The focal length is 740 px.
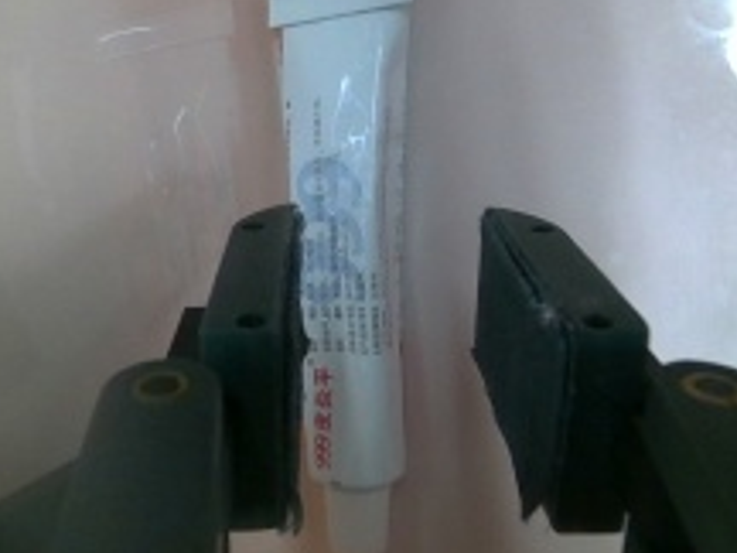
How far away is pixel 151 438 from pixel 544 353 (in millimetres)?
41

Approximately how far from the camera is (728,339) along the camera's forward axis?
16.1 cm

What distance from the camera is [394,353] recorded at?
166mm

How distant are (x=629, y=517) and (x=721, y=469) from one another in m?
0.02

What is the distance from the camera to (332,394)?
16.4cm

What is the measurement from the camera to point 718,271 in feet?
0.52

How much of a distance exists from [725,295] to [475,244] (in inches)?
2.06

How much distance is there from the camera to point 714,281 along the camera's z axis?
0.522 ft

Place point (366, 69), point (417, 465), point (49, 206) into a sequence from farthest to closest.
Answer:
point (417, 465) → point (366, 69) → point (49, 206)

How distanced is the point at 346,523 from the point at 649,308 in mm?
81

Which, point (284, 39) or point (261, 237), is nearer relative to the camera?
point (261, 237)

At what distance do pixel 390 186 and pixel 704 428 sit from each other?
0.341ft

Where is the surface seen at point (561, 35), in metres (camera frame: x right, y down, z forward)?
(0.041, -0.052, 0.158)

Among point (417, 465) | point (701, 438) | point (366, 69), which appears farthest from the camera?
point (417, 465)

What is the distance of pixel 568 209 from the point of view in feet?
0.54

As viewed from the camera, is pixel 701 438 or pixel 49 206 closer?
pixel 701 438

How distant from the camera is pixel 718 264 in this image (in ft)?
0.52

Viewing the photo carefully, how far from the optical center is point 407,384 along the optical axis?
0.585 feet

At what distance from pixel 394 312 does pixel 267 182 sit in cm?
4.1

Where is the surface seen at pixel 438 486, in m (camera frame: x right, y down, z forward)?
(0.016, 0.050, 0.182)

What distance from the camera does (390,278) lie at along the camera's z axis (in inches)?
6.43

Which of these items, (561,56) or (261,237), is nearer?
(261,237)

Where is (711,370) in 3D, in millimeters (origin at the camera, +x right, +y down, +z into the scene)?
(33, 9, 75)
